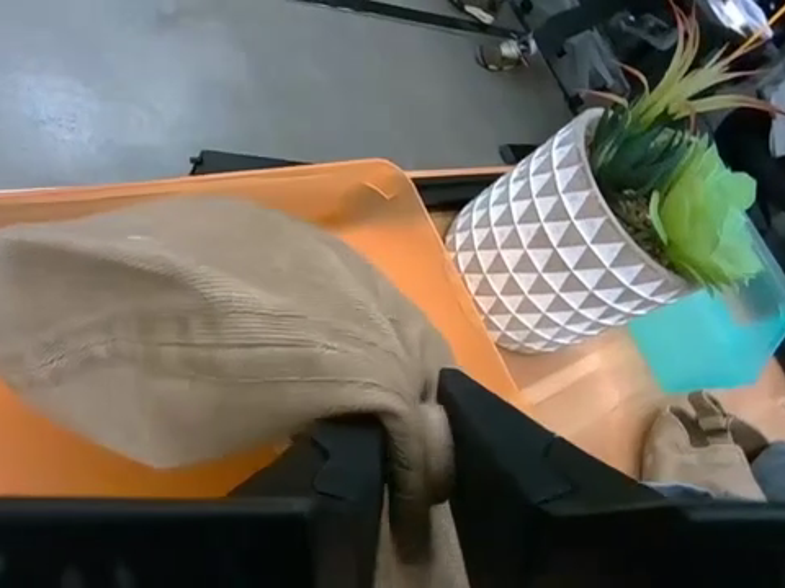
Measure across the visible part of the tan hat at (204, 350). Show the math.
True size ≈ 6.3 cm
Endpoints: (160, 468), (259, 207)
Apparent size = √((259 - 160)² + (468 - 207)²) = 279 px
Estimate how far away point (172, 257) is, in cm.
10.2
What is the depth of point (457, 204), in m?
0.408
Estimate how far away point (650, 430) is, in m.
0.432
